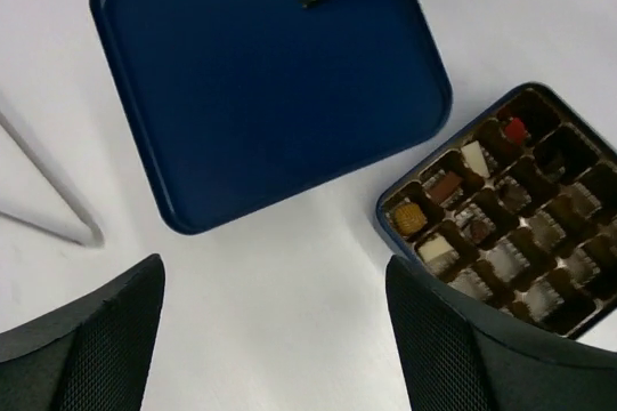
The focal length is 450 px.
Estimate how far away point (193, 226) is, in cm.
28.5
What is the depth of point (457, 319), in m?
0.093
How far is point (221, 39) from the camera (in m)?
0.275
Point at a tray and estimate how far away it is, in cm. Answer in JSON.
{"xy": [543, 233], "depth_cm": 39.8}
